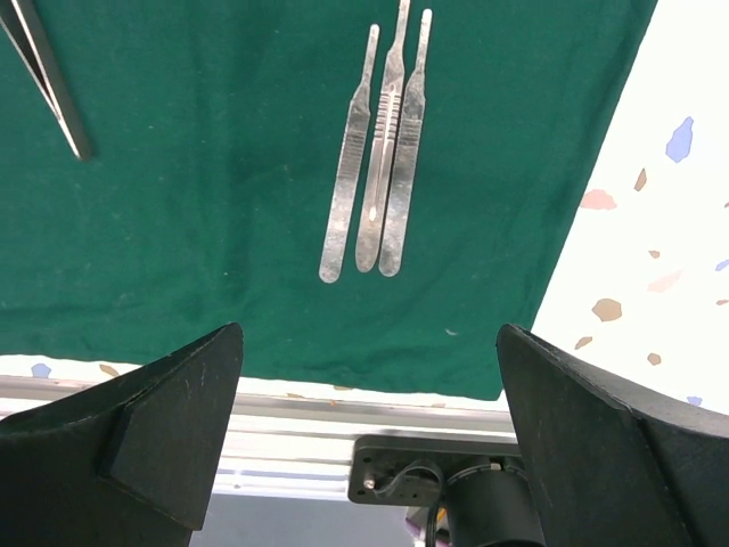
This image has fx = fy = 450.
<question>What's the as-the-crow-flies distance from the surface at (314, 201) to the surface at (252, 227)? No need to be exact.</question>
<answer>Roughly 0.03 m</answer>
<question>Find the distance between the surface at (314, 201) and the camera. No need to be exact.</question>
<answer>Roughly 0.22 m</answer>
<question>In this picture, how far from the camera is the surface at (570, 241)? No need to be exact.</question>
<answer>Roughly 0.24 m</answer>
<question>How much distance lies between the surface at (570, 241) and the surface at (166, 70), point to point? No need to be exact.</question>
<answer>Roughly 0.21 m</answer>
